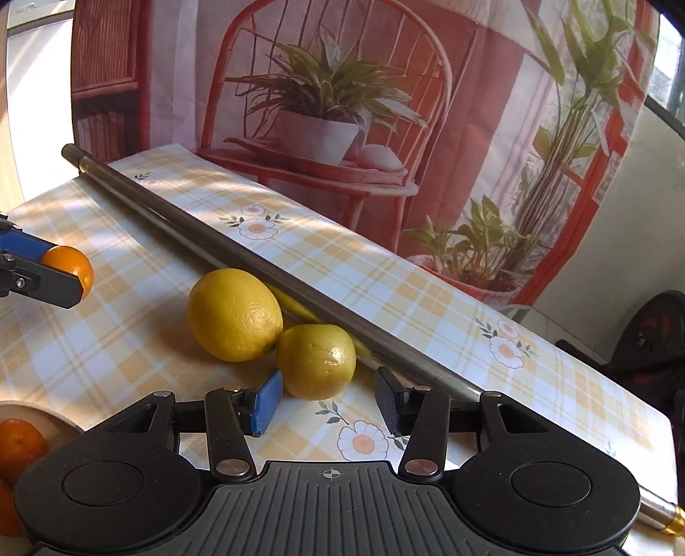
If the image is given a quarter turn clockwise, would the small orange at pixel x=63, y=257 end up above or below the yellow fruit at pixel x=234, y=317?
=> above
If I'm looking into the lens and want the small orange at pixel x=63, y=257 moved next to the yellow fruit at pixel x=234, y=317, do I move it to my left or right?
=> left
